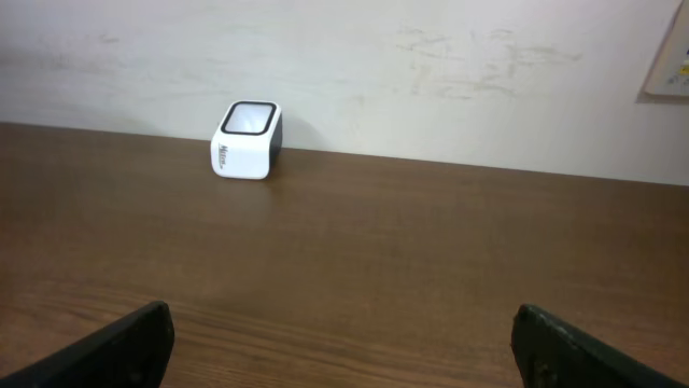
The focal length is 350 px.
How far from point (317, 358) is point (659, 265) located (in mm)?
394

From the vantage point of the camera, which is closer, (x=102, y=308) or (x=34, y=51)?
(x=102, y=308)

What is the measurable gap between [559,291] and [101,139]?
774 mm

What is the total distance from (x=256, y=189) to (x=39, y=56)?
0.530 m

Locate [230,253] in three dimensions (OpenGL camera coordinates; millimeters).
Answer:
(-122, -67, -385)

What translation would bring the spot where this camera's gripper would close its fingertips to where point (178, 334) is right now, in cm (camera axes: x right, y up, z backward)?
(-13.7, -8.4, -19.6)

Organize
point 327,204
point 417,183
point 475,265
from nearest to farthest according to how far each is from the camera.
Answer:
1. point 475,265
2. point 327,204
3. point 417,183

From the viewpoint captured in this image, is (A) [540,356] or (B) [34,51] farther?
(B) [34,51]

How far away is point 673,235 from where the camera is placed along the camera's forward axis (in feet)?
1.437

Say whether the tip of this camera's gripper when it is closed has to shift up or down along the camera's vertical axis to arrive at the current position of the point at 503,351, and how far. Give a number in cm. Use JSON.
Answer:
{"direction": "down", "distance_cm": 9.6}

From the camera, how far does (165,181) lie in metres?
0.524

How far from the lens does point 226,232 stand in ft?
1.375

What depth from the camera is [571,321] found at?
0.314 metres

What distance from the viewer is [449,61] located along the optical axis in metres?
0.535

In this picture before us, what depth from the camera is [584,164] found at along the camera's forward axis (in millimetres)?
572

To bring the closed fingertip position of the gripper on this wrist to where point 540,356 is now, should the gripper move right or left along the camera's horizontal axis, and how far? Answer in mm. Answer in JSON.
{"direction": "right", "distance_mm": 47}

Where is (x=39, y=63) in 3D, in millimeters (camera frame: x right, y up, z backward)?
(-574, 246, -658)

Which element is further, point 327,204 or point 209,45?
point 209,45

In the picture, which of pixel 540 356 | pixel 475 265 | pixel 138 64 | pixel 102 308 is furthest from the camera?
pixel 138 64

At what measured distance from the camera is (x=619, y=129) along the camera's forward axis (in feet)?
1.760

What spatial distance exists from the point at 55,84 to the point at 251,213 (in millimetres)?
546

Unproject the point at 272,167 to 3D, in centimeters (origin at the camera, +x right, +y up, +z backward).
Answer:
(-11.2, 4.1, -57.5)

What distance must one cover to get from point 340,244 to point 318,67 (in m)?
0.317

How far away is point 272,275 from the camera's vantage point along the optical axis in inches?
14.03

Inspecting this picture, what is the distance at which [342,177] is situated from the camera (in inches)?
21.79

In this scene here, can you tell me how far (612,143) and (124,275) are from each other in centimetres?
69.7

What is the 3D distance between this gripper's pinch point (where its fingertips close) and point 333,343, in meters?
0.214
